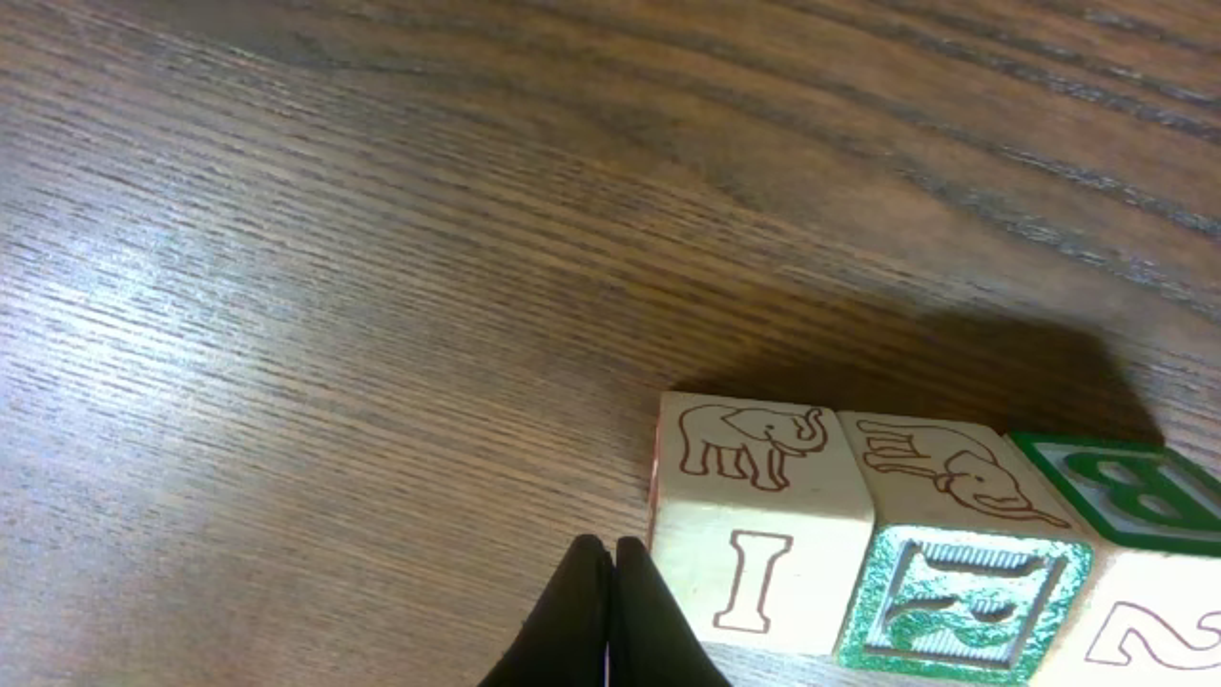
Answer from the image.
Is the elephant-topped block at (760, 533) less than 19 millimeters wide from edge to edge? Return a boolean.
False
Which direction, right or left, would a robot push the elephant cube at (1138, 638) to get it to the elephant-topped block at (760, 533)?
left
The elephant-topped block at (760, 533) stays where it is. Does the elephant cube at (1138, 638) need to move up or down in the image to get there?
up
